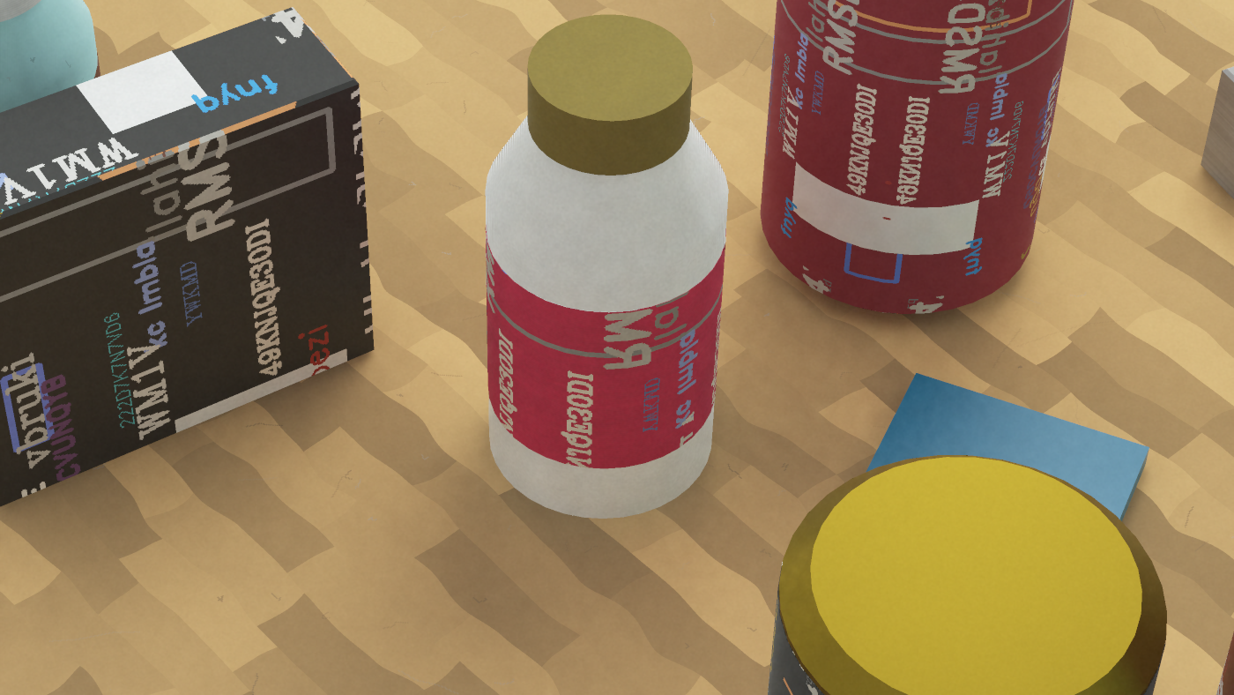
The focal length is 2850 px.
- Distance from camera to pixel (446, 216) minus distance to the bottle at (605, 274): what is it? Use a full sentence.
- The depth of pixel (446, 216) exceeds that of the bottle at (605, 274) by 11.0 cm.
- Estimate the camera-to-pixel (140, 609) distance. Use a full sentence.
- Pixel (140, 609) has a depth from the camera of 55.1 cm.
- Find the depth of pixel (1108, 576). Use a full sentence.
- The distance from the camera to pixel (1108, 576) is 38.7 cm.
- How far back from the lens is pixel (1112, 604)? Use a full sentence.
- From where the picture was taken, pixel (1112, 604) is about 38.4 cm away.
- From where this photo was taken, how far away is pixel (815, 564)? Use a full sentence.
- Seen from the camera, pixel (815, 564) lies at a depth of 38.7 cm.
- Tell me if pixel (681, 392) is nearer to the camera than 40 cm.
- No.
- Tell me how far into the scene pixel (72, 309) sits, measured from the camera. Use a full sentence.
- The estimated depth of pixel (72, 309) from the camera is 54.4 cm.
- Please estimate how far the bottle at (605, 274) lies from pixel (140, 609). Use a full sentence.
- The distance separating the bottle at (605, 274) and pixel (140, 609) is roughly 11.4 cm.
